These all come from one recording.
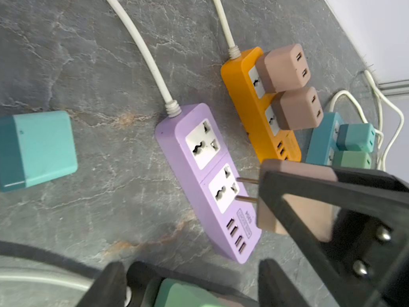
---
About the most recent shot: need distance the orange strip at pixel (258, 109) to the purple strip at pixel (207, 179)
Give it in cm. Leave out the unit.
10.7
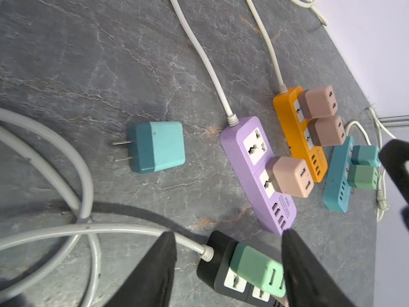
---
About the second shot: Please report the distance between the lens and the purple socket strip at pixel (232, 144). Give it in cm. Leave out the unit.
24.7
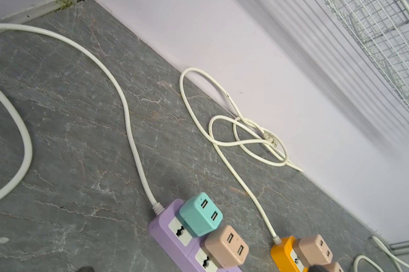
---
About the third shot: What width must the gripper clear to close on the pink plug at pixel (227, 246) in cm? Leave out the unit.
4.3
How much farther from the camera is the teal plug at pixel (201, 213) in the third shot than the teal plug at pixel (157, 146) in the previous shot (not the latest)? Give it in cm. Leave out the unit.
6.4
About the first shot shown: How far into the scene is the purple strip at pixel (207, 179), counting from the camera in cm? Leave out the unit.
24.9
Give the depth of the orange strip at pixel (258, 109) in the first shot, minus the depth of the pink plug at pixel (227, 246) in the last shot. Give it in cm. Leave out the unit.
6.2
